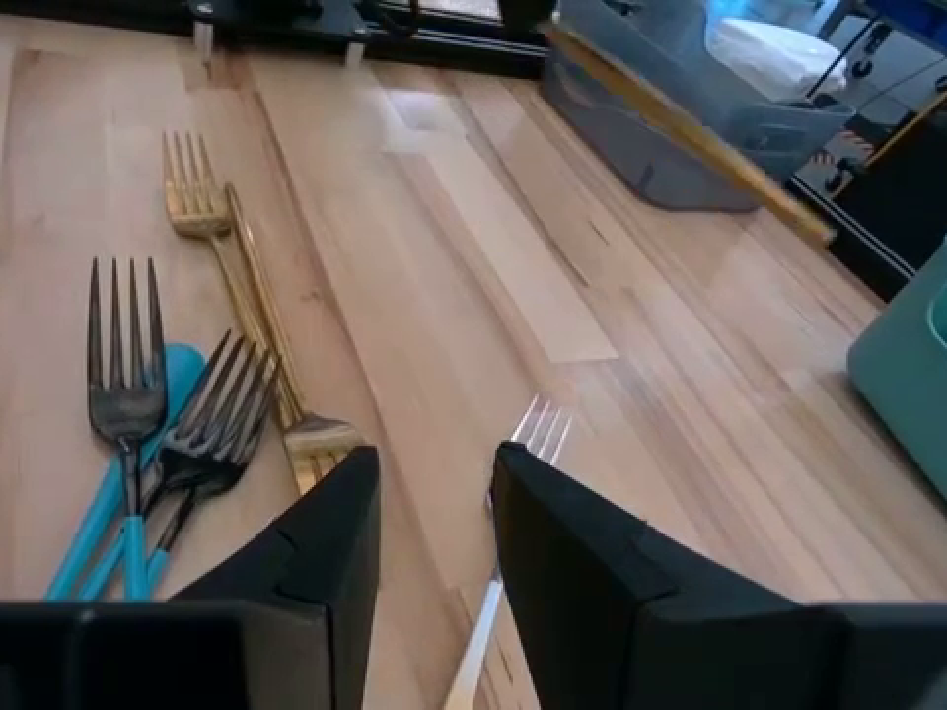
Prompt: How far is the silver fork located at (x=547, y=421) from my fingertips? Measure in centimetres. Leave out the unit.
Response: 17.2

Prompt: Current distance from fingertips to the gold fork located at (x=318, y=436)? Measure in centimetres. Leave out the unit.
Response: 12.5

Prompt: Is the blue handle located at (x=186, y=363) on the gripper's line, within 5 centimetres? (yes/no)
Response: No

